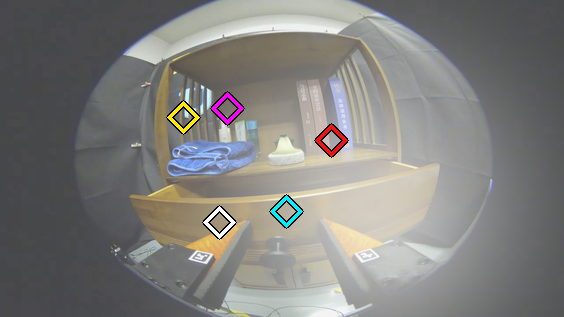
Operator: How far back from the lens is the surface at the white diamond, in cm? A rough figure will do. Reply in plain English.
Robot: 14 cm or so.
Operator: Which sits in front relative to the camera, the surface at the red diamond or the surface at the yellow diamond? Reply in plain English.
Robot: I'd say the surface at the yellow diamond.
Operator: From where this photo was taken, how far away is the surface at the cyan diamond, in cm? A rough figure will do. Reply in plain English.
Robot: It's roughly 13 cm from the lens.
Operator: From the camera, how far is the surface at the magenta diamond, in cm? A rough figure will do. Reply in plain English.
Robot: Roughly 53 cm.
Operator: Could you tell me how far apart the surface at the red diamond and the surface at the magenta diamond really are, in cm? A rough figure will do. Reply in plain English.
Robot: That's roughly 44 cm.
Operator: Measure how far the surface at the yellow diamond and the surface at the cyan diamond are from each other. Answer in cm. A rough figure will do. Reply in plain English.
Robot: Close to 40 cm.
